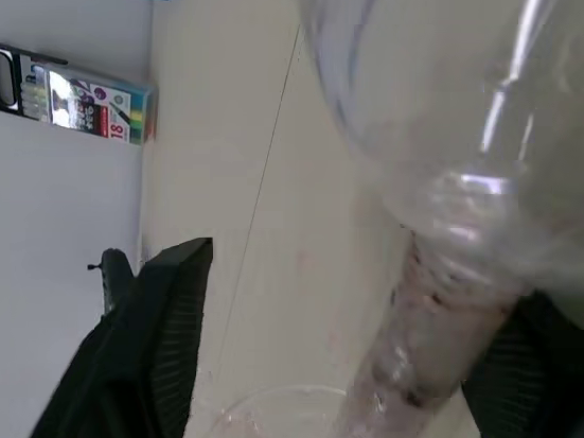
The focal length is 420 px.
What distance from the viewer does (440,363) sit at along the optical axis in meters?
0.072

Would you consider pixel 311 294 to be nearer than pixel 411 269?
No

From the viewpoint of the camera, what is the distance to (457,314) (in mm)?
68

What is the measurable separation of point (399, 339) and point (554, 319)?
0.97 inches

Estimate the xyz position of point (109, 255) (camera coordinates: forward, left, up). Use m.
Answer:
(0.559, 0.247, -0.049)

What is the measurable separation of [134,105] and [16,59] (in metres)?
0.140

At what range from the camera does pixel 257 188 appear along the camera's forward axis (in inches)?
8.68

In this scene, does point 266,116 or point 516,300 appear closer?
point 516,300

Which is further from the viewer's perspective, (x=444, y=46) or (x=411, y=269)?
(x=444, y=46)

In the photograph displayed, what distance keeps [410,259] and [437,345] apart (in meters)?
0.015

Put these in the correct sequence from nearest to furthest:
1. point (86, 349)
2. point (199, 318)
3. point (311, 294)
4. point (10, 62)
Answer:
point (86, 349) → point (199, 318) → point (311, 294) → point (10, 62)

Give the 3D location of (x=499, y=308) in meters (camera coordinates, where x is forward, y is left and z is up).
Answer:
(0.067, -0.033, -0.014)

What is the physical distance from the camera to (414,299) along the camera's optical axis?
72mm

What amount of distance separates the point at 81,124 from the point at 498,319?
1.672 feet

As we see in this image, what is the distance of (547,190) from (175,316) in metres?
0.066

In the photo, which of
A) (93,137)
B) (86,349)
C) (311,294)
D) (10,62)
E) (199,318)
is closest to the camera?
(86,349)

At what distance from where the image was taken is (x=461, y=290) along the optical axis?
0.218 feet

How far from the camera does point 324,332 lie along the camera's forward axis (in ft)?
0.521

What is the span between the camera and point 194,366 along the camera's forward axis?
0.262 ft

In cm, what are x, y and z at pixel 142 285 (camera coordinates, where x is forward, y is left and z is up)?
(7.2, 2.6, -1.2)

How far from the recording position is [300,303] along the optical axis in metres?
0.177

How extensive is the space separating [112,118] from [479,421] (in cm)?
48.2

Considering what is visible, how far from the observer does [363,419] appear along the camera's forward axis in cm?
9.2
